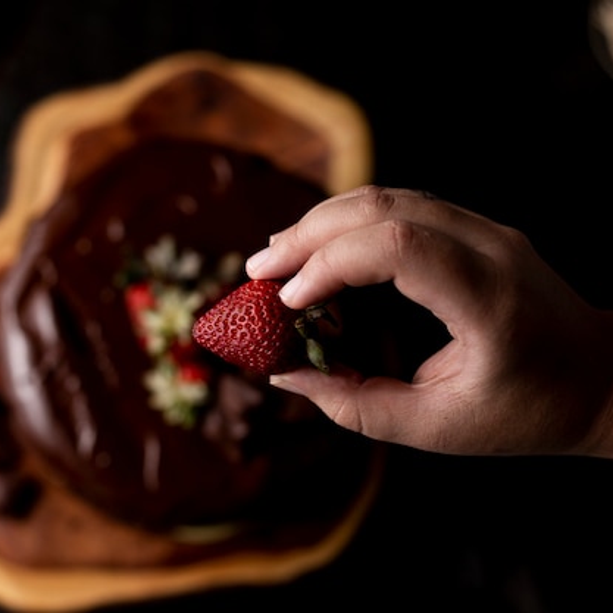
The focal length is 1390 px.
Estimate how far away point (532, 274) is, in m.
0.485
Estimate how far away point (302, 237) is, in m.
0.464
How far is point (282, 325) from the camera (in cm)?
47.2
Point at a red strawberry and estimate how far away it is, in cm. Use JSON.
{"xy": [262, 330], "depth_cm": 47.4}
